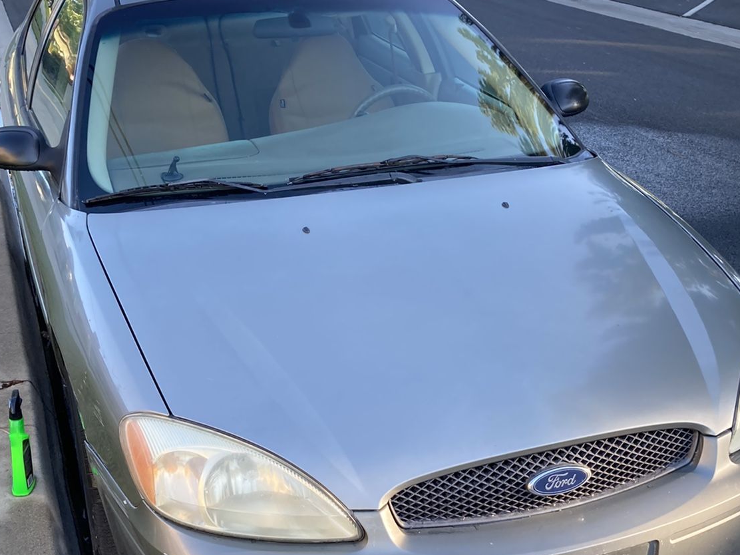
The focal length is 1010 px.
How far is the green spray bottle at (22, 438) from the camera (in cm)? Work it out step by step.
Edges: (18, 391), (24, 496)
Physical size ≈ 33.3 cm
Size in the image = √((24 − 18)² + (496 − 391)²) = 105 px
Depth = focal length × physical size ÷ size in the image = 1010 × 33.3 ÷ 105 = 320.3 cm
